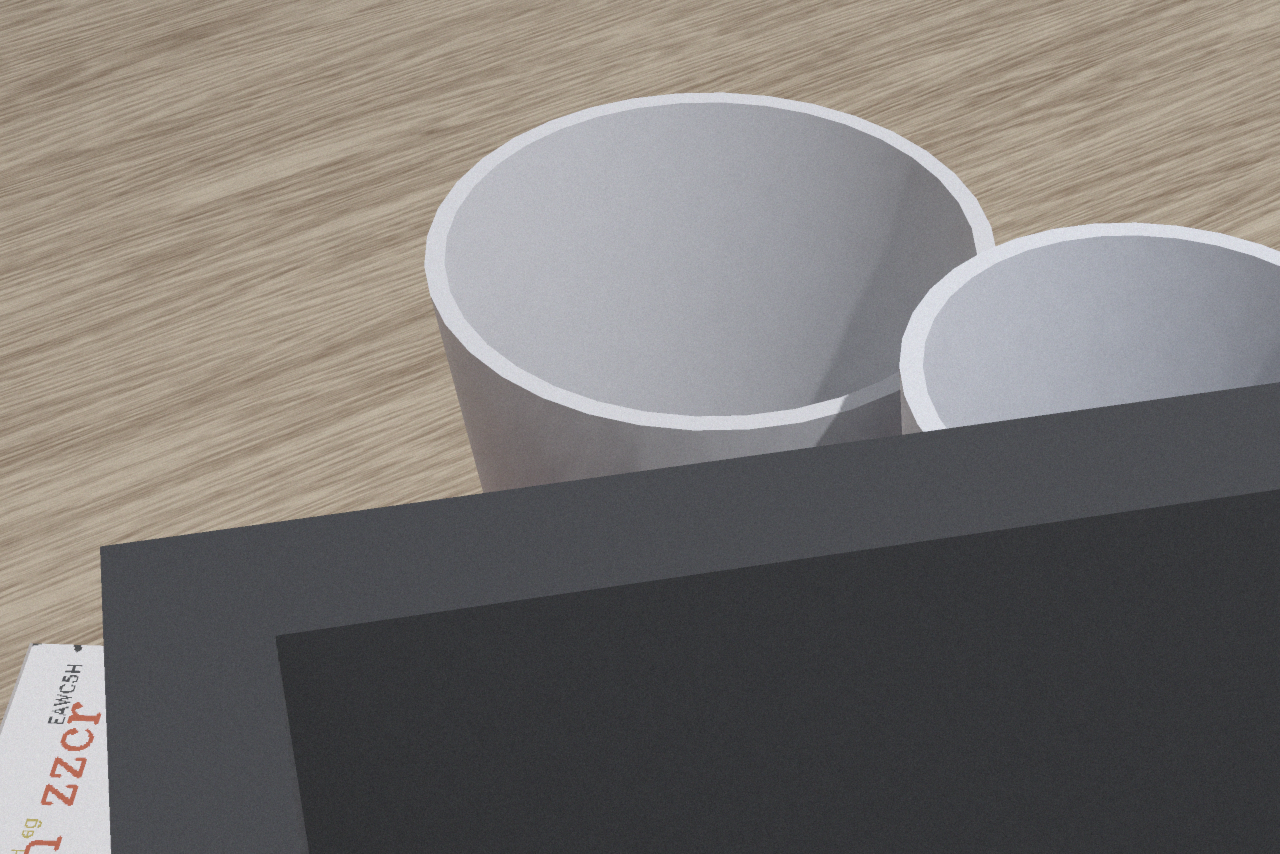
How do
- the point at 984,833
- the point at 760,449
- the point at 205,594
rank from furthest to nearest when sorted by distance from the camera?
the point at 760,449 → the point at 984,833 → the point at 205,594

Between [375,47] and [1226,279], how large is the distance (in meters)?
1.64

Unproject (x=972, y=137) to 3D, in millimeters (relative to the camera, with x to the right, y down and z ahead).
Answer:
(252, -219, 1804)

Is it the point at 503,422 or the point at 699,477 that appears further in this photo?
the point at 503,422

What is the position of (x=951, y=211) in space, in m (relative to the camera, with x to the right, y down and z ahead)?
(0.048, -0.033, 0.369)

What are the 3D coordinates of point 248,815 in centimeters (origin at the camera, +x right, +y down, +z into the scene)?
(-2.8, 2.8, 17.1)

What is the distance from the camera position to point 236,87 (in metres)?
1.87

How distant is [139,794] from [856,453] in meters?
0.07

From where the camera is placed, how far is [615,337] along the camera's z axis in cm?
40.9

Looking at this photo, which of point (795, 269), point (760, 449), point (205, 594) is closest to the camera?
point (205, 594)

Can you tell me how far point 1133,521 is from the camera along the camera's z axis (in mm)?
196

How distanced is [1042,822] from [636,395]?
0.20 m

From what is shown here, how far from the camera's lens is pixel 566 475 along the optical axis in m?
0.34

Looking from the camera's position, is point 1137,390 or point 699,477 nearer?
point 699,477

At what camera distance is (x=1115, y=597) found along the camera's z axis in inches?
7.93

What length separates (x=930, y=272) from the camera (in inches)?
14.88

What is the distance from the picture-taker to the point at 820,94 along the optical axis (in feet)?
6.08

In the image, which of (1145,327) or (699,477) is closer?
(699,477)

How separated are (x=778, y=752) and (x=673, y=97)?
7.97 inches

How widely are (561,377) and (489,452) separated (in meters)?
0.05

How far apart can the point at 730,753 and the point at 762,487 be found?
24 mm

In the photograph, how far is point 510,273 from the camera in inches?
15.19

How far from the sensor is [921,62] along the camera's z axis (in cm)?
188.7
